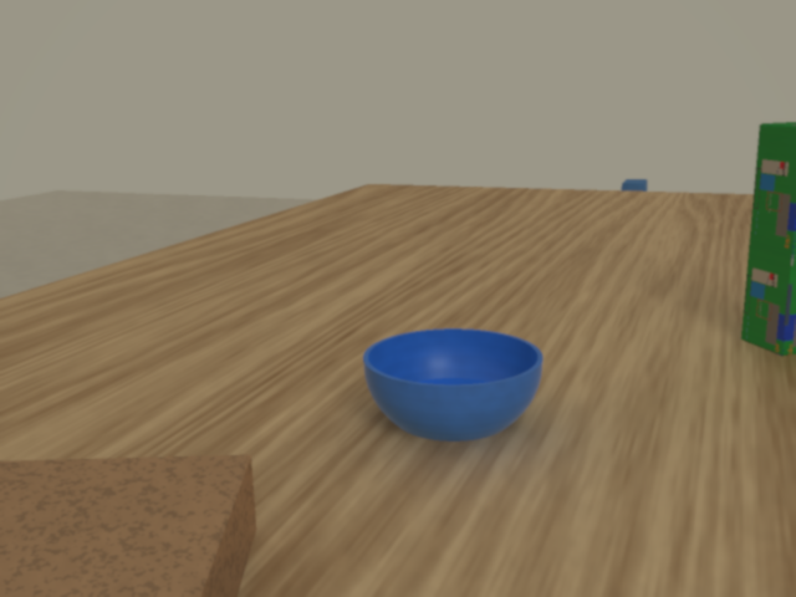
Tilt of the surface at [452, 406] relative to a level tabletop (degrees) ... 80
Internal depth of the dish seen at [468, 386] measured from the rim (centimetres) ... 1.9
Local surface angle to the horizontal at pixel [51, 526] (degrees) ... 0
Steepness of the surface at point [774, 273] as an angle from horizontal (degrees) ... 90
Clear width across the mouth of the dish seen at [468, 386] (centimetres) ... 6.5
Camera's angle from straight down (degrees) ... 75
